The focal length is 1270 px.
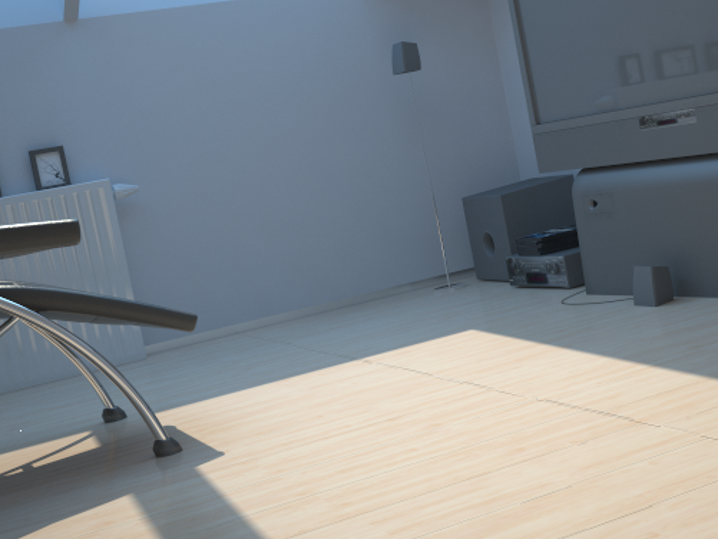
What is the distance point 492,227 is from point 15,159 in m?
2.10

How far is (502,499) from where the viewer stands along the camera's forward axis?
2.49m

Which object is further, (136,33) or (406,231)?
(406,231)

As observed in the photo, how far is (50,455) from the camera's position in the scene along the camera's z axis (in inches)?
154

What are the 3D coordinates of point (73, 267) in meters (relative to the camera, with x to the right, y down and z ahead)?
(-1.20, -0.01, 5.55)

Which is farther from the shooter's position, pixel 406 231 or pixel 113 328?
pixel 406 231

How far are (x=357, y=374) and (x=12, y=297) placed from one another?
1.20 metres

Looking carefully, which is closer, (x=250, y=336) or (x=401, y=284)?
(x=250, y=336)

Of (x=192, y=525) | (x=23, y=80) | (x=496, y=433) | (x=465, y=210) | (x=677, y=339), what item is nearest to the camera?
(x=192, y=525)

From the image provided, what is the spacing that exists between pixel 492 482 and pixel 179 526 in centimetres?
69

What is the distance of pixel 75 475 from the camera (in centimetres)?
355

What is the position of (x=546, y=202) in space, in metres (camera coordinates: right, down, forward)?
(0.86, -0.31, 5.79)

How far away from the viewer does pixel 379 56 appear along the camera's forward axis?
6.16 metres

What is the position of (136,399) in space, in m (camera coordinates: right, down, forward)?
(-0.60, 0.35, 3.54)

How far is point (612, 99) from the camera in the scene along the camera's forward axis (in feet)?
15.2

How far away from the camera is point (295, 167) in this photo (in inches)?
237

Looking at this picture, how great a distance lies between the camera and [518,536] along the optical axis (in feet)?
7.37

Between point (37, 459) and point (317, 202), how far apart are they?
8.08 feet

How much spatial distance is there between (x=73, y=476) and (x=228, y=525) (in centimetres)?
95

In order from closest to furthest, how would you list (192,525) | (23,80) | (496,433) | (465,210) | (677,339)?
(192,525)
(496,433)
(677,339)
(23,80)
(465,210)

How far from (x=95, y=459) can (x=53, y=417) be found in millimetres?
934

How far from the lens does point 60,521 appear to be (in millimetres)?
3071

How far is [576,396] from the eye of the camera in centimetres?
324
